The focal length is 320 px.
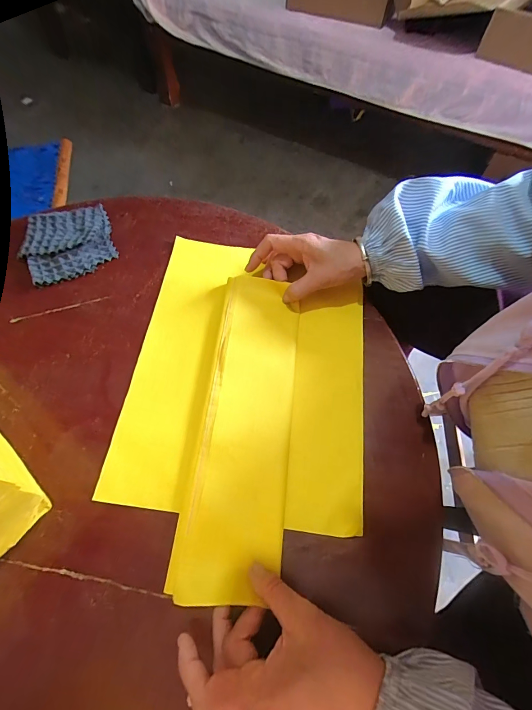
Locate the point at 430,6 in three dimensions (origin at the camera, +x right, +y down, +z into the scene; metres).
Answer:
(0.450, -0.950, 0.879)

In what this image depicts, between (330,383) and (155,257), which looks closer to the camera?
(330,383)

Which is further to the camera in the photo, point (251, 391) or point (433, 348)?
point (433, 348)

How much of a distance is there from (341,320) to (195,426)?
23.0cm

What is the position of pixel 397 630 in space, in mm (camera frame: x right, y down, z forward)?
(131, 274, 320)

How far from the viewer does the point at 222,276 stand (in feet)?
1.499

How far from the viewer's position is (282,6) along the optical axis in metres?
0.997

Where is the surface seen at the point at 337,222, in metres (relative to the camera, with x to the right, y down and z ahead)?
(0.277, -0.512, 1.246)

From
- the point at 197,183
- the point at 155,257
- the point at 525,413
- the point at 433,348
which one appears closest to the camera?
the point at 525,413

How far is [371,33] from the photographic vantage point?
39.41 inches

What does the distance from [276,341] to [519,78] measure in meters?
1.147

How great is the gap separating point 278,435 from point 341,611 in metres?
0.190

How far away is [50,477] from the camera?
34.0 centimetres

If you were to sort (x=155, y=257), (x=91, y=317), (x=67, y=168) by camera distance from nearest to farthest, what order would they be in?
(x=91, y=317)
(x=155, y=257)
(x=67, y=168)

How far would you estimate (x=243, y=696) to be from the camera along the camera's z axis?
0.219 meters

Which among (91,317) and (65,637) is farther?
(91,317)

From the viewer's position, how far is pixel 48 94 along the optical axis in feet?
4.607

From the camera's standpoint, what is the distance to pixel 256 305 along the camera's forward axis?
1.363ft

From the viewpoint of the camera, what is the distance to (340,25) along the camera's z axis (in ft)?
3.438

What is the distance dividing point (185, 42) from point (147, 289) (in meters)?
1.220

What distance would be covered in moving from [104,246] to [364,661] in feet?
1.766

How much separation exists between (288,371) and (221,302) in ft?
0.426

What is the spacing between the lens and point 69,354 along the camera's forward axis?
1.318 feet
